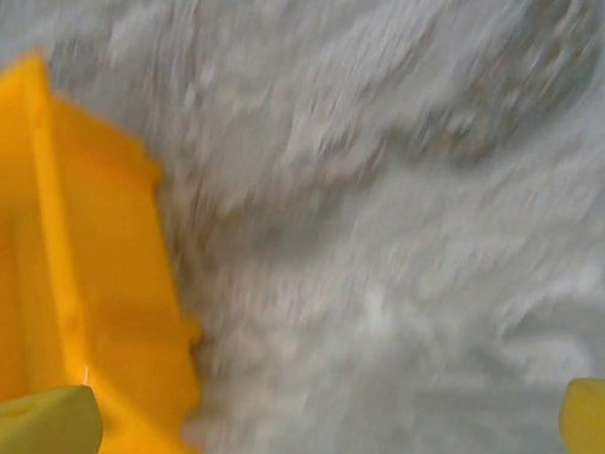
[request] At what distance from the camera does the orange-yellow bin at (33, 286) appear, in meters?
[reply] 0.277 meters
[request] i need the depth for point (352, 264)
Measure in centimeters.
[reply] 21.3 centimeters
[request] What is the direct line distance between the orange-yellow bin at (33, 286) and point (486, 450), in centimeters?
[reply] 25.0 centimeters
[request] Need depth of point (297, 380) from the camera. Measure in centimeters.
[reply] 21.1 centimeters
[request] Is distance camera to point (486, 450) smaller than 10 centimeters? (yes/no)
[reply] No
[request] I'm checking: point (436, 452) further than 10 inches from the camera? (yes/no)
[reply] No
